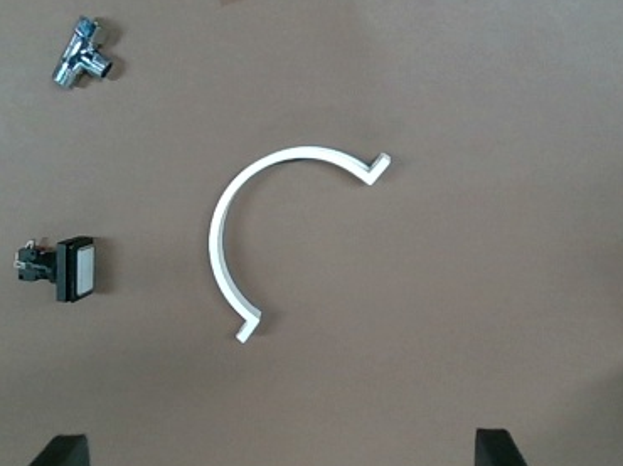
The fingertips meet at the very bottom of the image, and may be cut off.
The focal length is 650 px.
distance camera to the white curved strip: 54 cm
